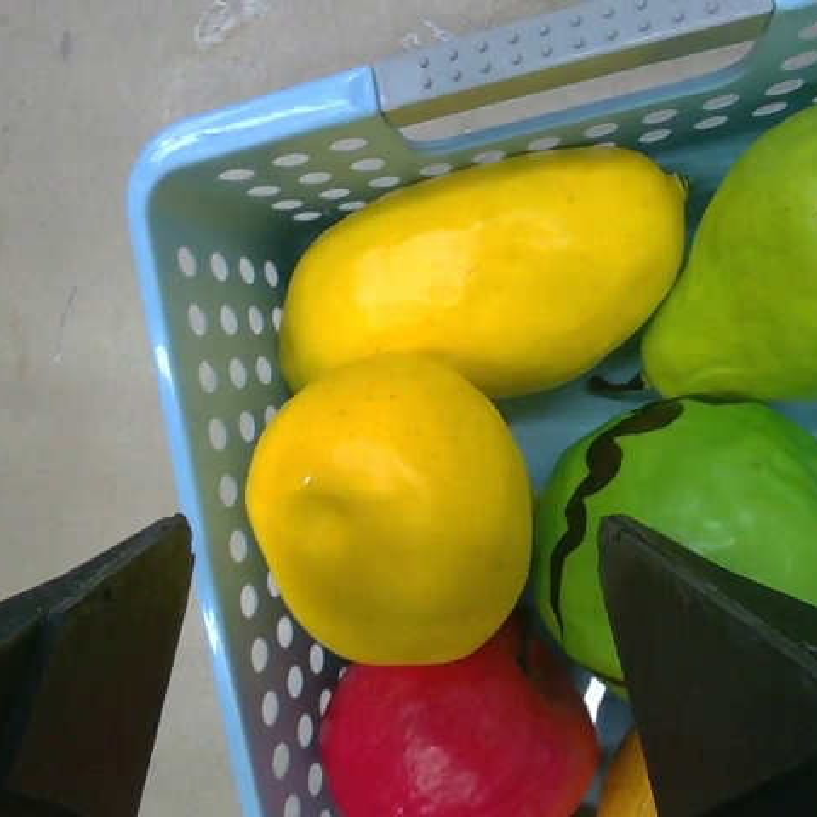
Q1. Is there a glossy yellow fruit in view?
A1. yes

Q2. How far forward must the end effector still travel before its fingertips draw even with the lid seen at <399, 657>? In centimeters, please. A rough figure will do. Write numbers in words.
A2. no lid visible

